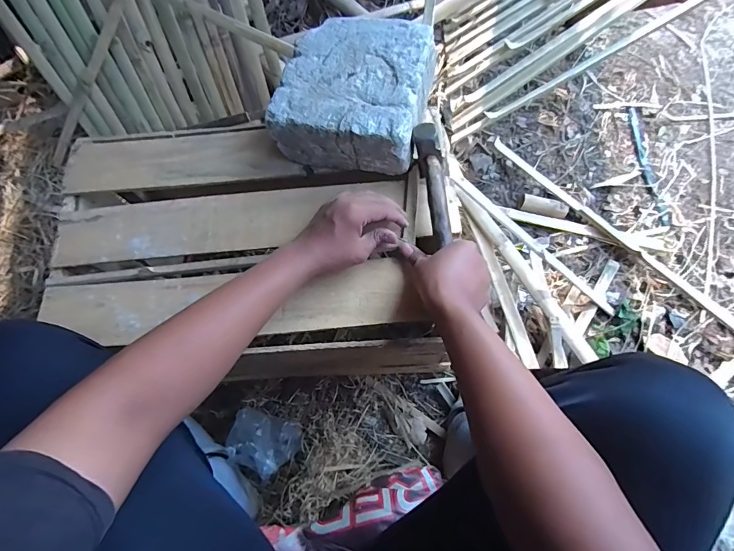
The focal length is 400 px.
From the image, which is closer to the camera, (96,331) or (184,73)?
(96,331)

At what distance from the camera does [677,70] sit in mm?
1021

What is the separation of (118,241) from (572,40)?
2.838 feet

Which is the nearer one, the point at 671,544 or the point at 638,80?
the point at 671,544

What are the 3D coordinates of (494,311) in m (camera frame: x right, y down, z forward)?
(0.273, 0.076, 0.864)

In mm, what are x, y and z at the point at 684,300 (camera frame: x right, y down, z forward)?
(665, 52, 847)

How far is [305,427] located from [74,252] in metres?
0.493

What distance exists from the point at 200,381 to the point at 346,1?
1053mm

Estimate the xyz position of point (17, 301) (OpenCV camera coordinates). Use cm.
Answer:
(-77.3, 5.7, 89.5)

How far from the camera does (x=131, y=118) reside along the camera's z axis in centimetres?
92.5

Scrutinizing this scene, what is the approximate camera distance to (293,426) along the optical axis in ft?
2.470

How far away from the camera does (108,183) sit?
626mm

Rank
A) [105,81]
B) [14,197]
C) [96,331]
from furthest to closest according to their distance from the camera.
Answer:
1. [14,197]
2. [105,81]
3. [96,331]

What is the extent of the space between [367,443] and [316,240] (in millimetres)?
487

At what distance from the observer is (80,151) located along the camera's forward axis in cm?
65.5

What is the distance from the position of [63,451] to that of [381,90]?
19.51 inches

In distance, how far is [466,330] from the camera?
379 millimetres

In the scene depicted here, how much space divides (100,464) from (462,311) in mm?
331

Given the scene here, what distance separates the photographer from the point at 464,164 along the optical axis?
0.970m

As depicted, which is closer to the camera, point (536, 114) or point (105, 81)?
point (105, 81)

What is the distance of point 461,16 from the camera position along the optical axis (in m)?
1.056

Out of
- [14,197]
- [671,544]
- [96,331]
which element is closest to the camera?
[671,544]

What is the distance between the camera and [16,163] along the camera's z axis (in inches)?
38.76
